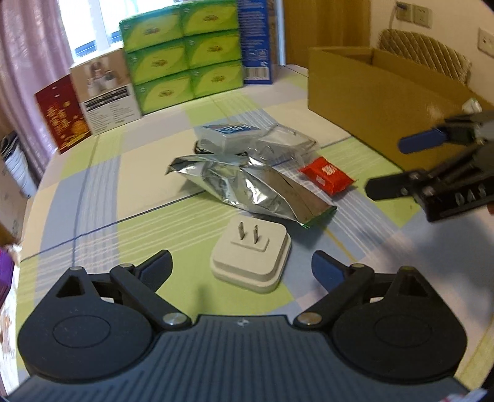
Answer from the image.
Q: Want the cardboard box at (x=381, y=96) farther from the image centre? Push it from which side, right or left?
A: Left
Q: Scanning upward from the bottom edge of the image, which of the silver foil pouch or the white plug adapter do you hit last?
A: The silver foil pouch
